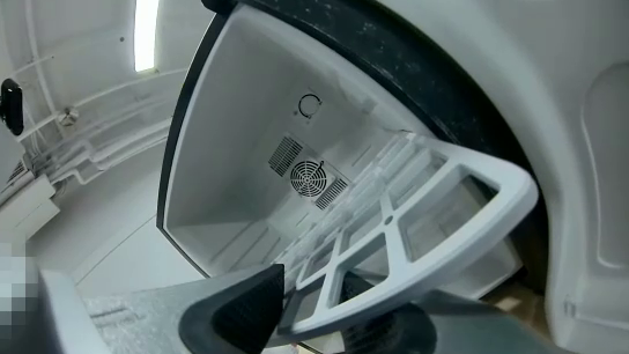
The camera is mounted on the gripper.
Query: Does the back-wall fan fit in 3.6 cm of space side to side?
Result: No.
Query: what is distance of the back-wall fan to the camera
Result: Roughly 37.1 cm.
